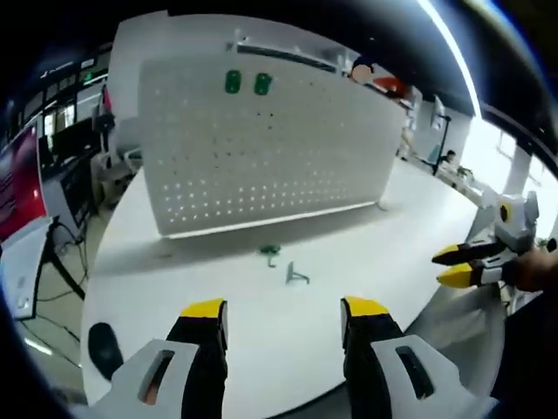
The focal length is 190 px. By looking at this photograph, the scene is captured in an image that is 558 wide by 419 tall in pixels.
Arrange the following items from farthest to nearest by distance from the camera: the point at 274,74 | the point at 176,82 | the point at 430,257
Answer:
1. the point at 430,257
2. the point at 274,74
3. the point at 176,82

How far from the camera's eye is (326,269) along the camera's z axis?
13.96 inches

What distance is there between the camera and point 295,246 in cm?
40.2

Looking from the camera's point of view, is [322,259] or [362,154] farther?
[362,154]

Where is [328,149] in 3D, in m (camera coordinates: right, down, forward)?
(0.110, -0.152, 0.412)

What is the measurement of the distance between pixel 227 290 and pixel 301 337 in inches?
5.65

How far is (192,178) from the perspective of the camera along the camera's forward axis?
0.317m

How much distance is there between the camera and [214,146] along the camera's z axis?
0.303 metres

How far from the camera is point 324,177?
457mm

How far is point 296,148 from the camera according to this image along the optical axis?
1.242ft

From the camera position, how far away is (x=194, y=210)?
0.356 metres

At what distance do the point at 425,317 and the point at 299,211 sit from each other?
404mm

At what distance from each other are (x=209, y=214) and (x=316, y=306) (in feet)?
0.919

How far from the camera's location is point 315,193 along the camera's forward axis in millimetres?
472

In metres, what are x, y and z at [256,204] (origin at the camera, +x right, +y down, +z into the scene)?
(-0.056, -0.021, 0.416)

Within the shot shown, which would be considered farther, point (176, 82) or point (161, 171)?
point (161, 171)

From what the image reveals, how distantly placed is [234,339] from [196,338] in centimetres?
20.3
